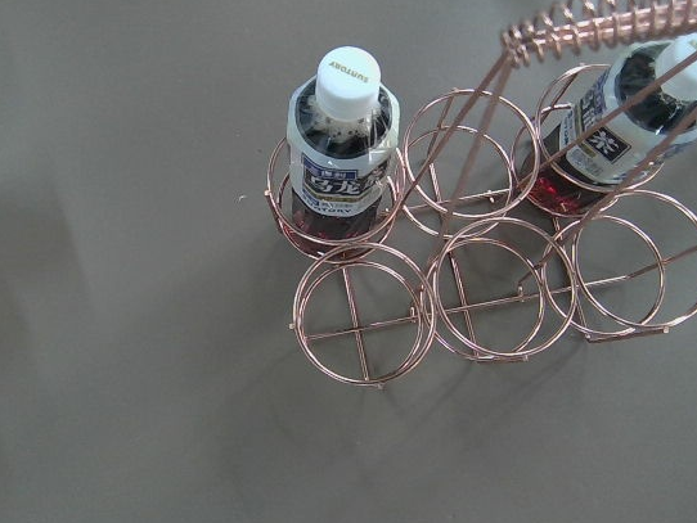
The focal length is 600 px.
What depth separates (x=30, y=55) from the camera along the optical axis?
0.51 m

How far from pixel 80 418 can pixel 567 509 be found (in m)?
0.37

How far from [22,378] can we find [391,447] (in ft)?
0.95

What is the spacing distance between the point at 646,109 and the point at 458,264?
19.6 centimetres

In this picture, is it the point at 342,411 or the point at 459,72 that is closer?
the point at 342,411

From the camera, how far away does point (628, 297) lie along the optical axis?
482 millimetres

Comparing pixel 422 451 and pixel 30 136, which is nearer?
pixel 422 451

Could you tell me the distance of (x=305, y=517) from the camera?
438 millimetres

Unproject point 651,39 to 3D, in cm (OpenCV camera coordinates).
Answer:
(8.7, -6.4, 17.7)

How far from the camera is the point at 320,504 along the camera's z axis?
17.32 inches

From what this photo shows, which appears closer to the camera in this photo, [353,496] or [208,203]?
[353,496]

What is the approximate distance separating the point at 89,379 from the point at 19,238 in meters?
0.13

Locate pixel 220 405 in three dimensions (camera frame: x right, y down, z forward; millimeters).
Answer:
(-98, 110, 453)

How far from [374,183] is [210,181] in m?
0.20

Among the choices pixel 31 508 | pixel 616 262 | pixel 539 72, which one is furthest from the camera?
pixel 539 72

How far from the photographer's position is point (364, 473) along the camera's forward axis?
1.462ft

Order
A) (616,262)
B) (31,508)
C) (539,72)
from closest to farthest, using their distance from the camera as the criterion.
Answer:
(31,508), (616,262), (539,72)

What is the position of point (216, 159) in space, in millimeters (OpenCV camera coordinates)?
(-109, -84, 495)

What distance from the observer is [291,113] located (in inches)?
12.51

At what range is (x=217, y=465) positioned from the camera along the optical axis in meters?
0.44

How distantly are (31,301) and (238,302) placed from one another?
16.5cm

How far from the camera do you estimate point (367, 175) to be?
1.062 feet

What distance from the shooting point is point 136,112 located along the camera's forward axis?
0.50 m
